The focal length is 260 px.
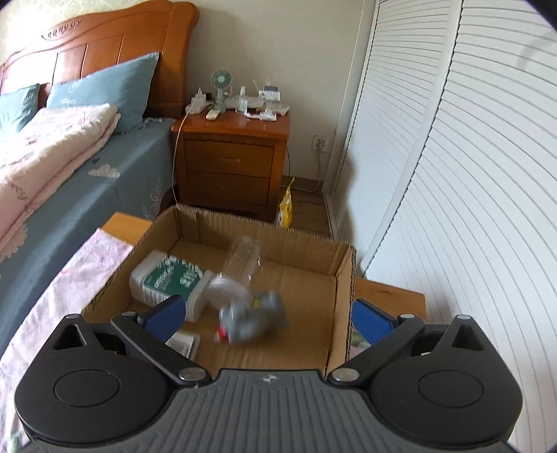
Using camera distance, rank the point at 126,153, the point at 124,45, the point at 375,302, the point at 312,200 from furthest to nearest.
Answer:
the point at 312,200, the point at 124,45, the point at 126,153, the point at 375,302

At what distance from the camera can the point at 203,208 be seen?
124.9cm

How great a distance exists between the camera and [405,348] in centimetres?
6.8

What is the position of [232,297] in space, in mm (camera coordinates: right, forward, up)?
(-39, 272, -63)

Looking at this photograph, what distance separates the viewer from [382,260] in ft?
2.305

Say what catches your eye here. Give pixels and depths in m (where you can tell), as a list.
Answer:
- grey toy [252,316]: 0.248 m
- box [342,296]

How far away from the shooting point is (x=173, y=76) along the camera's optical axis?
0.957 metres

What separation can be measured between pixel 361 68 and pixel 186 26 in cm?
86.0

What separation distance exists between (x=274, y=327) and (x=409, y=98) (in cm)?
73.2

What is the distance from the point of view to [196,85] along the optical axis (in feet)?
3.693

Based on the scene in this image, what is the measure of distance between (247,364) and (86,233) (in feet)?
1.873

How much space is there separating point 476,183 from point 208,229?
45.2 centimetres

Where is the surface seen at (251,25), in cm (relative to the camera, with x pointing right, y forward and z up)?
(-8.6, 93.4, 102.4)

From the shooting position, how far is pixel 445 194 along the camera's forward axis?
432 millimetres

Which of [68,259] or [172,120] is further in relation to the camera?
[172,120]

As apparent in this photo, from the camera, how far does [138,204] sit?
82.6cm

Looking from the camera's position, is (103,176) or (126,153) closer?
(103,176)

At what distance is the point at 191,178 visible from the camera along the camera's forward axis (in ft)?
3.632
